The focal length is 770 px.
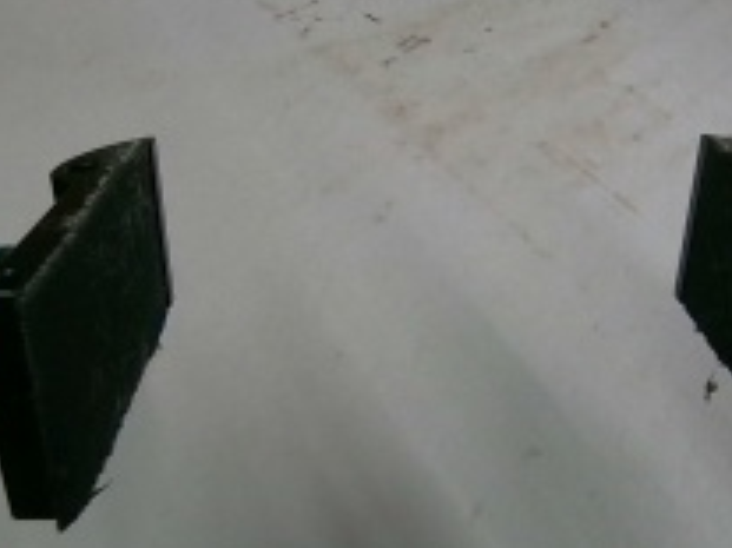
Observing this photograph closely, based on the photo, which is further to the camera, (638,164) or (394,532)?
(638,164)

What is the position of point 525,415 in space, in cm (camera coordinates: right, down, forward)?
(2.8, 2.5, 13.9)

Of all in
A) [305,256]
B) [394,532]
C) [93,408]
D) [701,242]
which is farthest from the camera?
[305,256]

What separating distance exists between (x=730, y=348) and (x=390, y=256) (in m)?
0.076

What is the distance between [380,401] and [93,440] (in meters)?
0.067

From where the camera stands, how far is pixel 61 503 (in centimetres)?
7.8

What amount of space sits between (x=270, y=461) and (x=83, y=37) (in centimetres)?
14.4

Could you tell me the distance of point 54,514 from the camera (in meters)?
0.077

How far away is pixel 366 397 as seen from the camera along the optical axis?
0.144 m

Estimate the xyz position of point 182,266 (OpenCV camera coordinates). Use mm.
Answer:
(-40, -2, 166)

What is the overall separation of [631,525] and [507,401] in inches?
1.12

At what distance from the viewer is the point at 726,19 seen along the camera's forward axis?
0.198 metres

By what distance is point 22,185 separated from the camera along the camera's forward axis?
0.606 feet

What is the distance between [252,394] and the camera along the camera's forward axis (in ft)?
0.481

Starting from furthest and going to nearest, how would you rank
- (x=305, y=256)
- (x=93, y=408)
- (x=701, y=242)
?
(x=305, y=256) → (x=701, y=242) → (x=93, y=408)

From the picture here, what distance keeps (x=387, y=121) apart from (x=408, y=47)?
2.9 centimetres

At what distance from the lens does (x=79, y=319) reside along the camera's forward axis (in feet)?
0.272

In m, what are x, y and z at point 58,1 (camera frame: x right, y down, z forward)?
(-0.094, -0.083, 0.229)

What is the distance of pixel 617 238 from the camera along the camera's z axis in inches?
6.30

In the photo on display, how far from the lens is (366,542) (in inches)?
5.09

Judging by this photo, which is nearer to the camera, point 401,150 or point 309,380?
point 309,380

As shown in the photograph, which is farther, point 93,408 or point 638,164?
point 638,164
